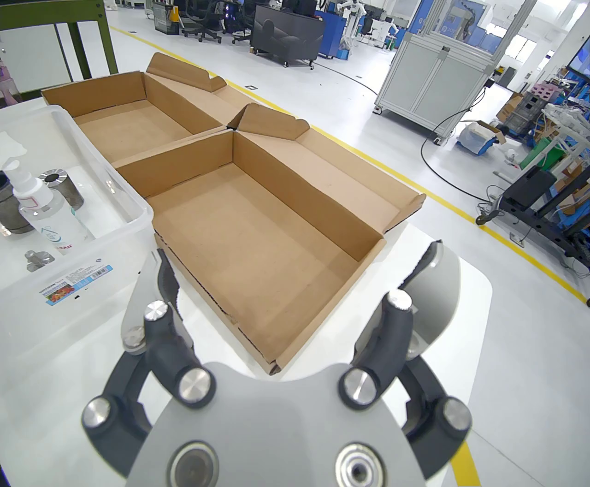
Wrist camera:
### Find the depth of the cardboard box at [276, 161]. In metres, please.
Depth: 0.380 m.

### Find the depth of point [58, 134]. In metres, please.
Depth: 0.330 m.

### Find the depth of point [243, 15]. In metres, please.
Depth: 3.447 m.

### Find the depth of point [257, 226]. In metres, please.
Depth: 0.365 m.

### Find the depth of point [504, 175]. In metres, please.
Depth: 2.350 m.

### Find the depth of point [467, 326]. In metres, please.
Depth: 0.319 m.

